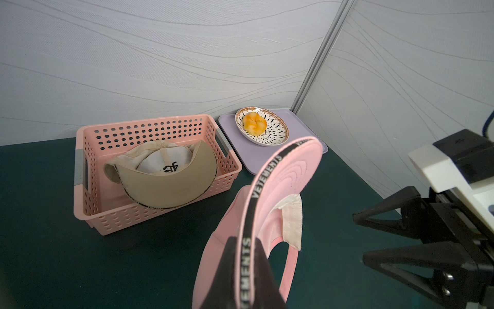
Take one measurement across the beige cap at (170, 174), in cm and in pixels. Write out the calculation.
Physical span ≈ 22.9 cm
Edge pixels: (105, 174), (215, 174)
Span in pixels = 215 - 105 = 110 px
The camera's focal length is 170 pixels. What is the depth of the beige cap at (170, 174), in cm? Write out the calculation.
Distance from the camera = focal length * physical span / span in pixels = 170 * 22.9 / 110 = 35.4 cm
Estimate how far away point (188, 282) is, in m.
0.300
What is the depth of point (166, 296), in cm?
28.1
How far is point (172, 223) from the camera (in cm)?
35.8
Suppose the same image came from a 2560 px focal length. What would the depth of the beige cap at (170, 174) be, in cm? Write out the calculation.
Distance from the camera = focal length * physical span / span in pixels = 2560 * 22.9 / 110 = 532.9 cm
